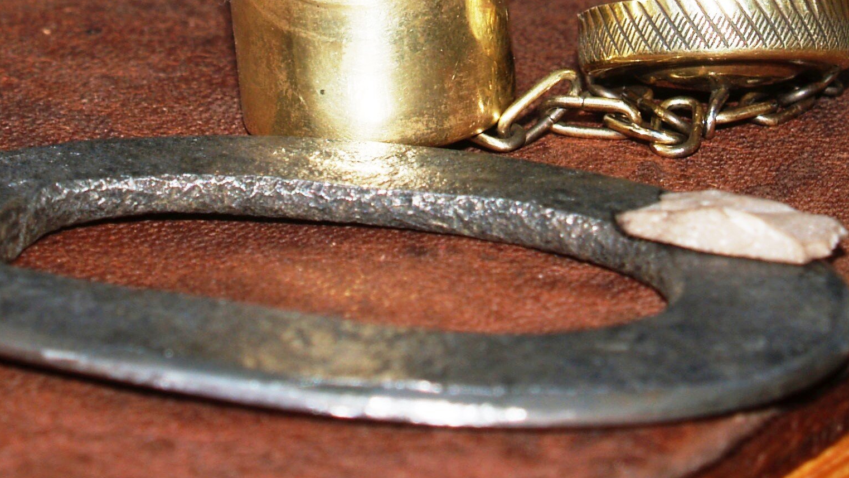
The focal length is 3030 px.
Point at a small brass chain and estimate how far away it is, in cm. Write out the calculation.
Pixel: (651, 107)
Endpoints: (472, 140), (840, 92)
Apparent span = √((840 - 472)² + (140 - 92)²) = 371 px
Physical span ≈ 3.5 cm
Depth = focal length · physical span / apparent span = 3030 · 3.5 / 371 = 28.6 cm
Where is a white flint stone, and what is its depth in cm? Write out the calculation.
Pixel: (735, 227)
Endpoints: (618, 214), (844, 236)
Apparent span = √((844 - 618)² + (236 - 214)²) = 227 px
Physical span ≈ 1.9 cm
Depth = focal length · physical span / apparent span = 3030 · 1.9 / 227 = 25.4 cm
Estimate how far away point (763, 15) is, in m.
0.276
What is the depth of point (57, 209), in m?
0.264
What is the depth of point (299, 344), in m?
0.238
